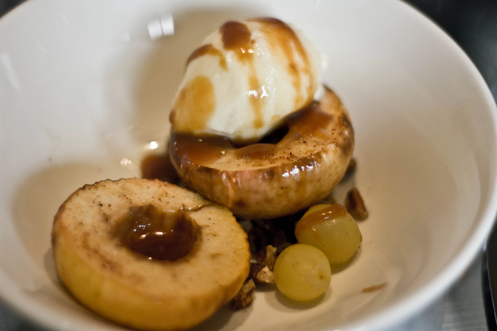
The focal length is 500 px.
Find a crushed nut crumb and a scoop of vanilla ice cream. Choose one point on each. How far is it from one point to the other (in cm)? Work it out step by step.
Crushed nut crumb: at (356, 204), depth ≈ 19.7 cm
Scoop of vanilla ice cream: at (246, 80), depth ≈ 18.1 cm
Offset across the image ≈ 6.4 cm
Depth offset = 19.7 - 18.1 = 1.6 cm
Straight-line distance = sqrt(offset across the image^2 + depth offset^2) = sqrt(6.4^2 + 1.6^2) = 6.6 cm
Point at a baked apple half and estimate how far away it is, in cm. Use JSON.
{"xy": [271, 162], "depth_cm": 17.9}
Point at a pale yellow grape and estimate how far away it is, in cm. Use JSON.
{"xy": [332, 236], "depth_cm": 17.3}
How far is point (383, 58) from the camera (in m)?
0.221
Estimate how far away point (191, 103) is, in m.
0.188
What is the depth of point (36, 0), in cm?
20.4
